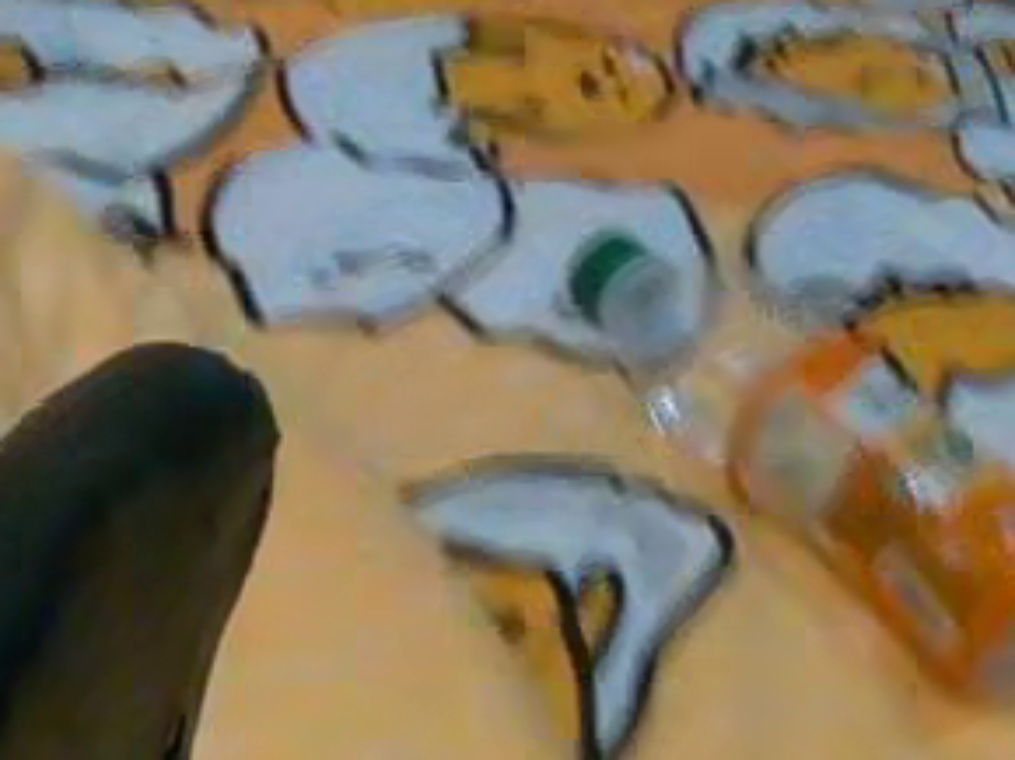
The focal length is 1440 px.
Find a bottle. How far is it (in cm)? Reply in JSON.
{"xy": [974, 562], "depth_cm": 35.5}
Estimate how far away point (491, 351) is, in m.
0.44
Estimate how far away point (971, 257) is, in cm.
56.2
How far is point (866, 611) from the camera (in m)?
0.37
